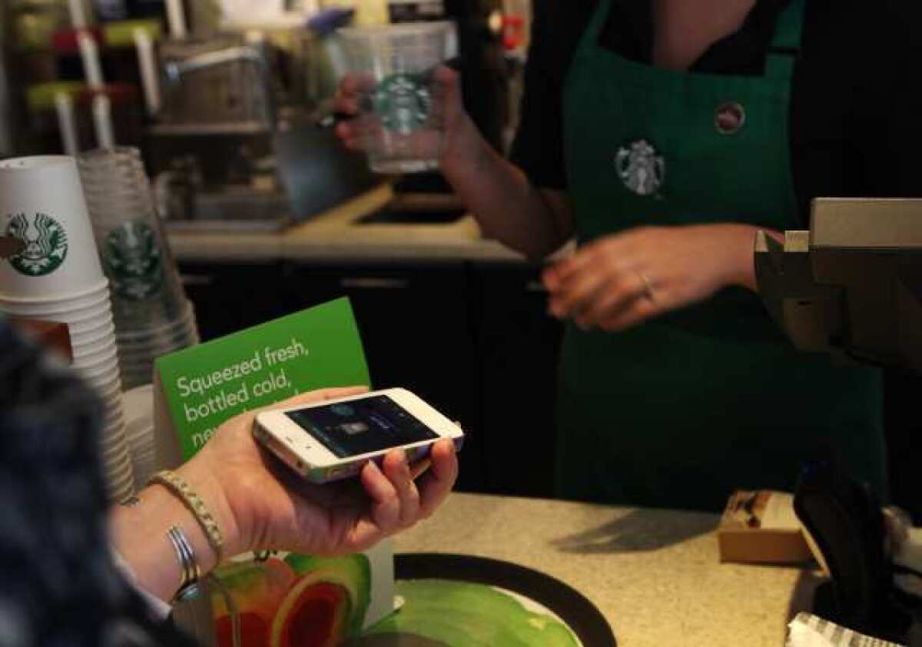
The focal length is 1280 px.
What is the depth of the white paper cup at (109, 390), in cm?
117.4
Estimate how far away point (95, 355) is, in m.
1.157
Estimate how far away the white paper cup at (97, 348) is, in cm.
115.1
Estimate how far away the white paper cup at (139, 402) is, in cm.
128.5
